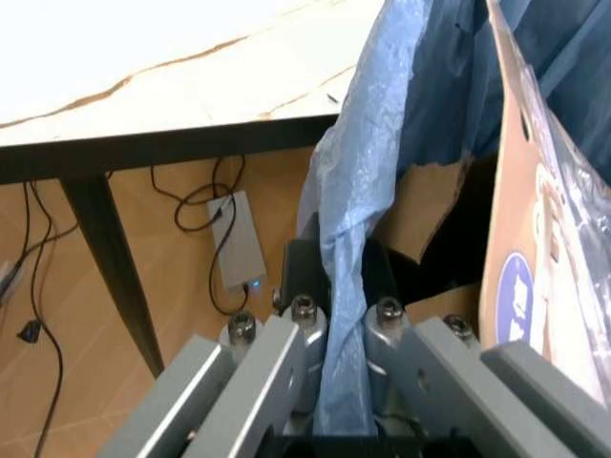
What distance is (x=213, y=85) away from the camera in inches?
9.79

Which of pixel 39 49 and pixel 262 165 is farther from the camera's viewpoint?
pixel 262 165

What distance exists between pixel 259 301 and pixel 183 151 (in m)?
0.750

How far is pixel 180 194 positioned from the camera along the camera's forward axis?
3.551ft

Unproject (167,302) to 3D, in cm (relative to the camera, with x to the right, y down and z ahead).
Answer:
(-40.9, 15.8, 93.0)

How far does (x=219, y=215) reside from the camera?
102.2cm

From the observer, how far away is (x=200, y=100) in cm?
24.2

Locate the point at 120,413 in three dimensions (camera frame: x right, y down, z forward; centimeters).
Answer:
(-48.0, 35.6, 80.9)

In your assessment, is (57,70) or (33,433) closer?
(57,70)

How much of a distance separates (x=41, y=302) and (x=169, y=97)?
97.4cm

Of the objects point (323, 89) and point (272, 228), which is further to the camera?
point (272, 228)

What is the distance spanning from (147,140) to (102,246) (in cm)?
23.7

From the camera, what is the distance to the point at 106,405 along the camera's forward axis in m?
0.822

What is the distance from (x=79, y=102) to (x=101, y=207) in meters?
0.158

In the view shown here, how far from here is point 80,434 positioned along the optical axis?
795 millimetres

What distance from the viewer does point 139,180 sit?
1081 mm

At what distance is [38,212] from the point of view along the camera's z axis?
3.329 feet
